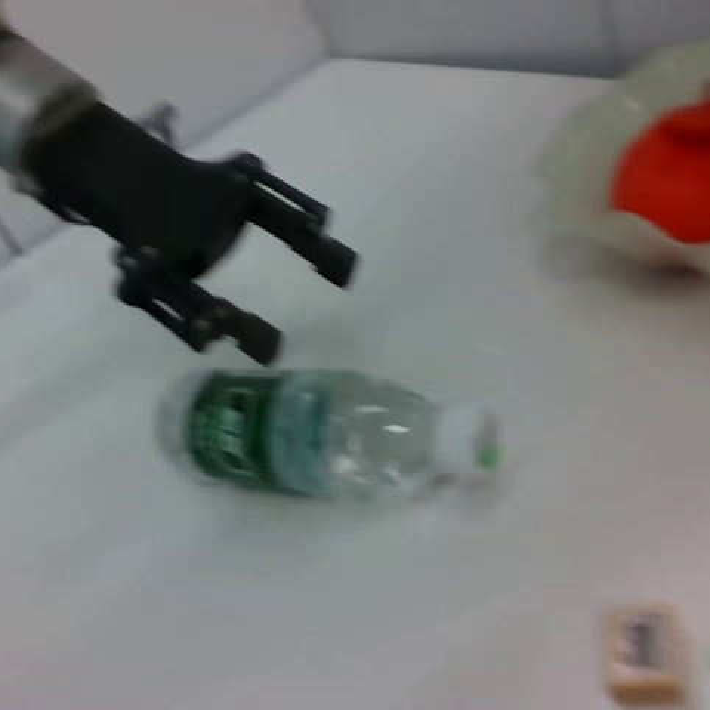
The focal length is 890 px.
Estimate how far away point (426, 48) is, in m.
0.859
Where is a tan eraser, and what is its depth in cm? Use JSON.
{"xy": [645, 654], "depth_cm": 29.6}
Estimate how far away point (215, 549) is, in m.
0.444
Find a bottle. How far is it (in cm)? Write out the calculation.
Position in the image: (315, 432)
Edge pixels: (160, 435), (497, 435)
Size in the image = 497 − 160 = 337 px
True size ≈ 16.2 cm
Distance from the camera = focal length × true size ÷ size in the image = 890 × 16.2 ÷ 337 = 42.8 cm
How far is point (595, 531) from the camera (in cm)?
35.7
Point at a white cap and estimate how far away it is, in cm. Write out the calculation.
Position in the image: (468, 451)
Edge pixels: (466, 406), (466, 479)
Size in the image = 479 − 406 = 73 px
True size ≈ 3.3 cm
Distance from the camera = focal length × true size ÷ size in the image = 890 × 3.3 ÷ 73 = 40.2 cm
